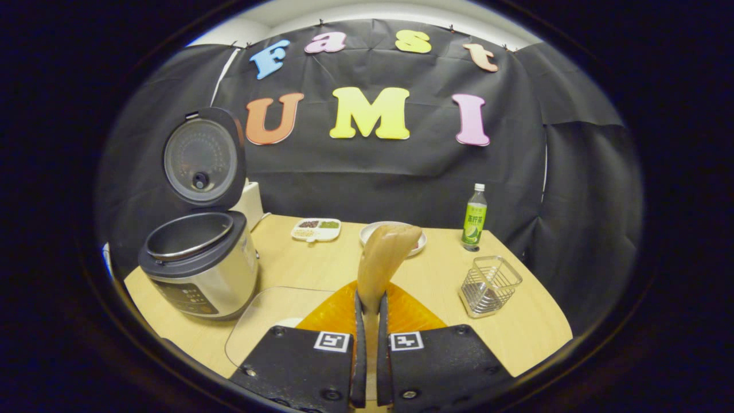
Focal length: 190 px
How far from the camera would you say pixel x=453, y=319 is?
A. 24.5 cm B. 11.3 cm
A. 24.5 cm
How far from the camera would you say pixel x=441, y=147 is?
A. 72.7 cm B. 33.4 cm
A. 72.7 cm
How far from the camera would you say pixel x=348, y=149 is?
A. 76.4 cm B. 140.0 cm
A. 76.4 cm
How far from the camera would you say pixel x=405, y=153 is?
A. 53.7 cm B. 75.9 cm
B. 75.9 cm
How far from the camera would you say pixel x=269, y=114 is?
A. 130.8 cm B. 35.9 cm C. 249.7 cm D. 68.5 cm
D. 68.5 cm
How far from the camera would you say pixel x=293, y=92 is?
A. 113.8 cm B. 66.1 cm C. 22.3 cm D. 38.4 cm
B. 66.1 cm
